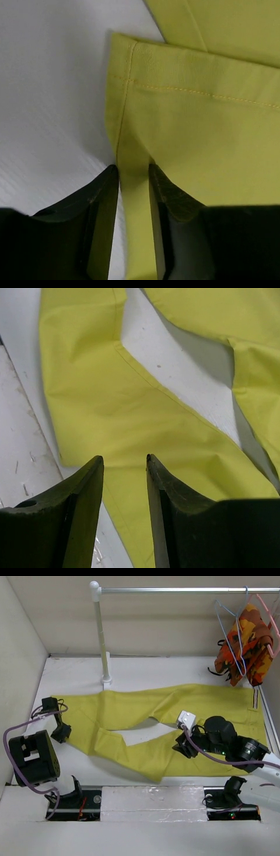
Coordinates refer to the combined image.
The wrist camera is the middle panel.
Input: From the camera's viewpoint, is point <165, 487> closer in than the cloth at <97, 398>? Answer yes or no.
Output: Yes
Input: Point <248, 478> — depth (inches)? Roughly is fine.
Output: ~13 in
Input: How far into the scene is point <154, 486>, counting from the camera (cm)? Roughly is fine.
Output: ~10 cm
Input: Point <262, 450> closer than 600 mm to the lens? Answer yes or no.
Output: Yes
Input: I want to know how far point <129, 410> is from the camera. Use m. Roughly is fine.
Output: ~0.33 m
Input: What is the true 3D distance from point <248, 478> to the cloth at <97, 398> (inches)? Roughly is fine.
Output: ~9 in
